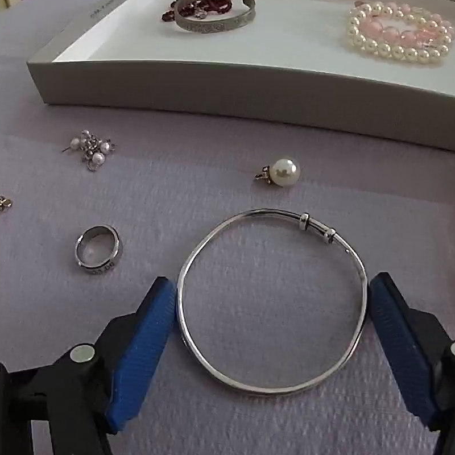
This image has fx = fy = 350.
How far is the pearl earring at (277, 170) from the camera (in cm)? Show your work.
True span ≈ 1.6 cm
Edges: (264, 167), (299, 176)
Span in pixels = √((299 - 264)² + (176 - 167)²) = 36 px
Distance = focal length · true span / span in pixels = 350 · 1.6 / 36 = 15.6 cm
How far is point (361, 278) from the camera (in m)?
0.125
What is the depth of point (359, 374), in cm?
10.4
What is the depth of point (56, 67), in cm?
17.1
